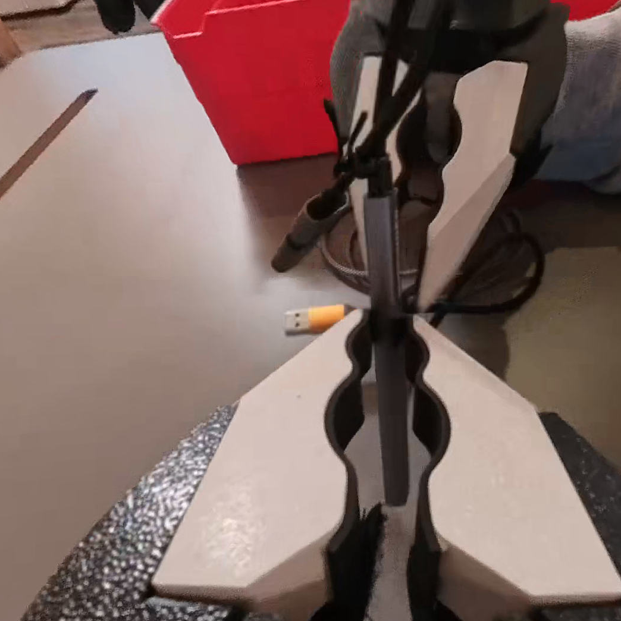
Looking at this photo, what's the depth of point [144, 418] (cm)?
25.3 centimeters
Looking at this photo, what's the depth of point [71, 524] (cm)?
22.1 centimeters
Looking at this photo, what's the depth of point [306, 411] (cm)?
9.4 centimeters
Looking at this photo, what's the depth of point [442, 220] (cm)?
16.7 centimeters
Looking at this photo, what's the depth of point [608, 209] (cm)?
27.5 centimeters
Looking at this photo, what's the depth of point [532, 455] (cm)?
7.7 centimeters
